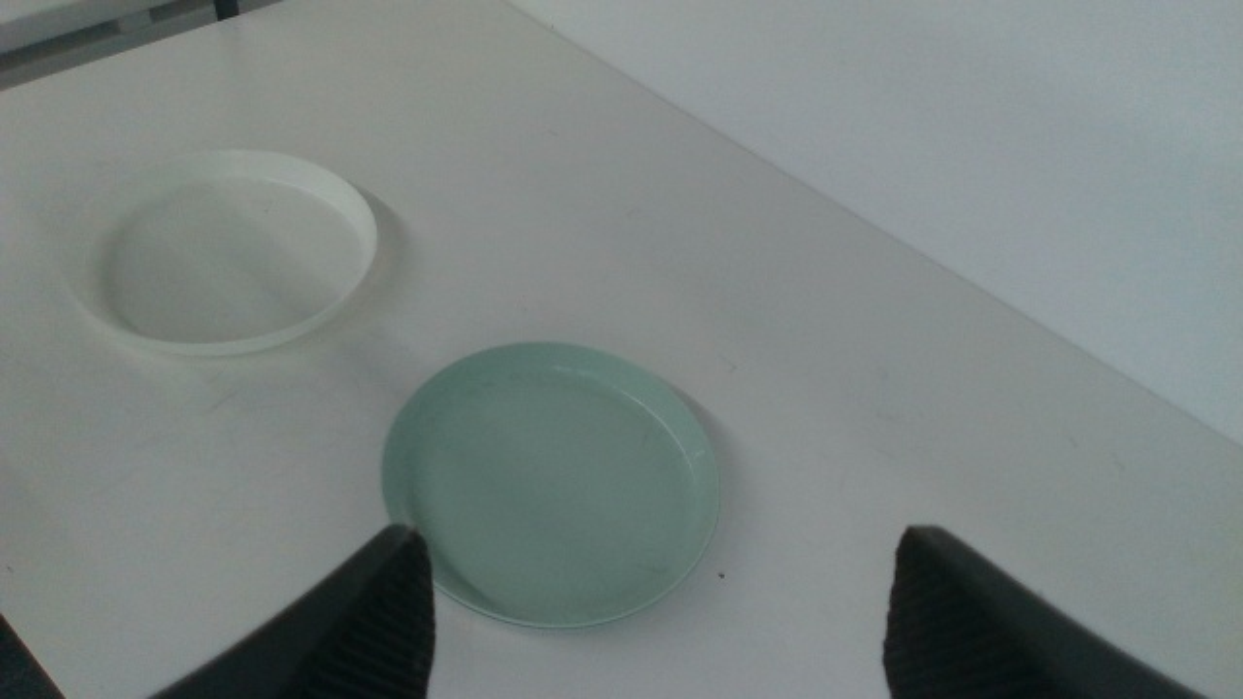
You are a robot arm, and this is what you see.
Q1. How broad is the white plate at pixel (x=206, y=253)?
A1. I'd put it at 0.182 m.

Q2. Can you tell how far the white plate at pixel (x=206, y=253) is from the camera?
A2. About 0.591 m.

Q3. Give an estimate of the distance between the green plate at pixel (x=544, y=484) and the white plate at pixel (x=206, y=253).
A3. Somewhere around 0.288 m.

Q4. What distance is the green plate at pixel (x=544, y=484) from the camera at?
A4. Maybe 0.499 m.

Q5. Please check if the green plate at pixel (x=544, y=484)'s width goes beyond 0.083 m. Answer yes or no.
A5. yes

